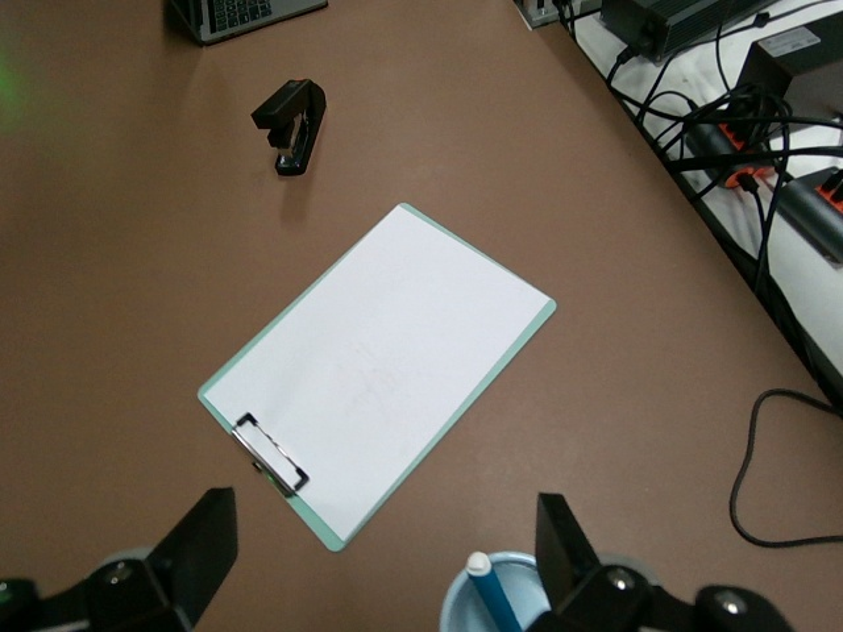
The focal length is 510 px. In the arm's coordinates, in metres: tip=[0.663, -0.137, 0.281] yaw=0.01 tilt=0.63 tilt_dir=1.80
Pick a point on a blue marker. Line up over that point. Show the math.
Blue marker: pixel (484, 578)
Where the gripper would land: (465, 555)
Offset right in the image ≈ 0.020 m
Offset up in the image ≈ -0.019 m
Image right, in the arm's axes = (cos(yaw), sin(yaw)) = (cos(0.01), sin(0.01)) = (1.000, 0.010)
Image up, in the arm's axes = (-sin(yaw), cos(yaw)) = (-0.010, 1.000)
Move = offset right · image right + offset up · image up = 0.020 · (1.000, 0.010) + (-0.019) · (-0.010, 1.000) = (0.020, -0.019) m
Goal = tip + move = (0.663, -0.137) + (0.020, -0.019) = (0.683, -0.156) m
Length of the move = √(0.020² + (-0.019)²) = 0.028 m
Already lined up (within 0.02 m)? 0.028 ≥ 0.02, so no
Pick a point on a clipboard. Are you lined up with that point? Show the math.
Clipboard: pixel (340, 395)
Where the gripper would land: (465, 555)
Offset right in the image ≈ -0.113 m
Offset up in the image ≈ 0.143 m
Image right, in the arm's axes = (cos(yaw), sin(yaw)) = (cos(0.01), sin(0.01)) = (1.000, 0.010)
Image up, in the arm's axes = (-sin(yaw), cos(yaw)) = (-0.010, 1.000)
Move = offset right · image right + offset up · image up = -0.113 · (1.000, 0.010) + 0.143 · (-0.010, 1.000) = (-0.114, 0.142) m
Goal = tip + move = (0.663, -0.137) + (-0.114, 0.142) = (0.549, 0.005) m
Length of the move = √((-0.114)² + 0.142²) = 0.182 m
Lined up (within 0.02 m)? 0.182 ≥ 0.02, so no
